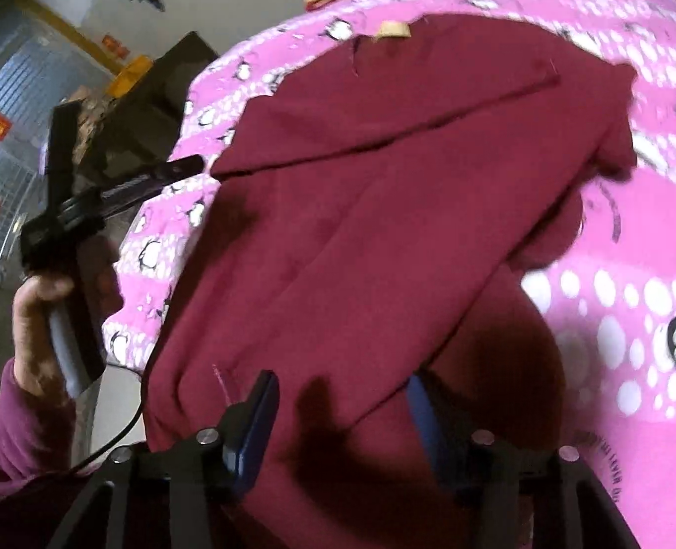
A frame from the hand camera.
How far from the surface at <412, 511> is the surface at <419, 488> (mm)? Number only.
Answer: 11
How far from the surface at <221, 221> is the surface at <416, 71> (mm)? Number only.
Answer: 243
How far from the surface at <517, 464> is the surface at <244, 322> (mm)? Number only.
Answer: 185
depth check: the surface at <419, 488> beyond the surface at <244, 322>? Reply YES or NO.
Answer: NO
Looking from the camera, how much further away is the surface at <221, 221> than the surface at <416, 71> (mm)? Number only.
Answer: 63
I want to know how far the surface at <517, 464> is from the camera. Give it in mm. Number only.
Answer: 58
